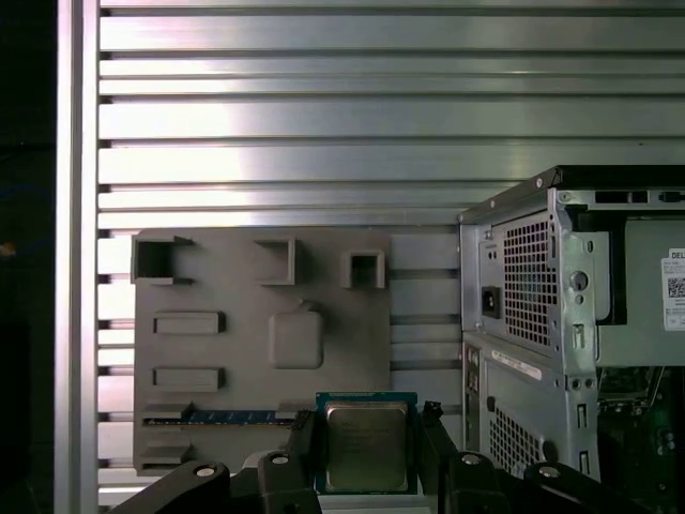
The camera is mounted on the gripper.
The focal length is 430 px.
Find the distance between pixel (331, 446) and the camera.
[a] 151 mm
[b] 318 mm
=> [a] 151 mm
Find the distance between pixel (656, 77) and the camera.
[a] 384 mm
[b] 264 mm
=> [a] 384 mm
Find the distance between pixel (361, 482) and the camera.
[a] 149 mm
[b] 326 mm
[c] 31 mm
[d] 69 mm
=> [a] 149 mm
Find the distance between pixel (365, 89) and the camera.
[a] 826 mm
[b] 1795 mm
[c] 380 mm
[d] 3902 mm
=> [c] 380 mm
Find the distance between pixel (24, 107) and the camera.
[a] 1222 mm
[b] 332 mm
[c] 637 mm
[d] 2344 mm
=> [a] 1222 mm
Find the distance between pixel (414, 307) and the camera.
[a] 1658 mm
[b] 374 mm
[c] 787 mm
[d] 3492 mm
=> [b] 374 mm
